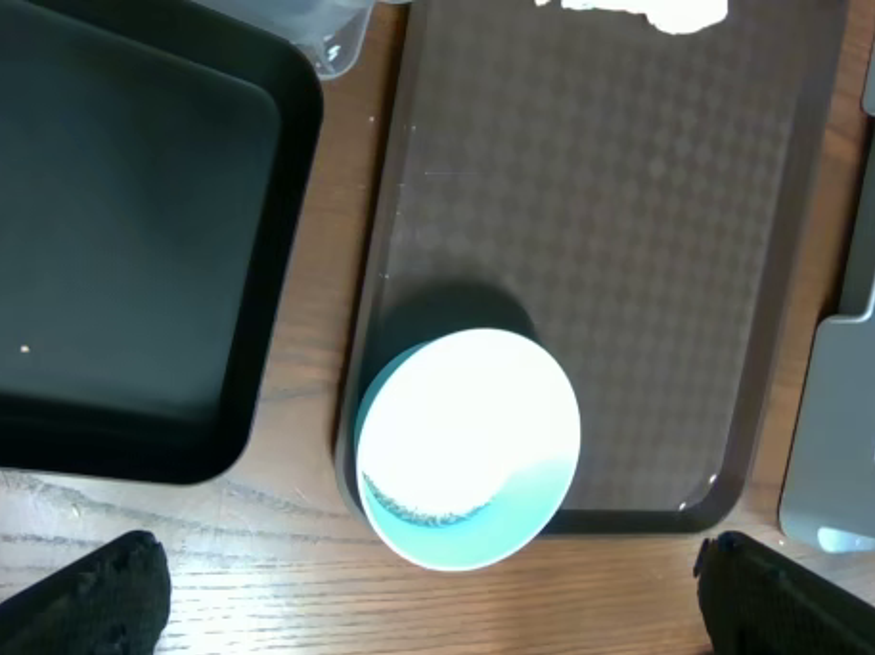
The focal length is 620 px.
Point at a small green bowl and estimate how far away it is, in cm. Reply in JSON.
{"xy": [470, 451], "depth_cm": 33.7}
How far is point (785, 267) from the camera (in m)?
0.43
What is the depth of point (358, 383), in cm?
31.3
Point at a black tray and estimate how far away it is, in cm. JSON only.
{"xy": [25, 228], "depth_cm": 25.2}
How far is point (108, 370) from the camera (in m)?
0.27
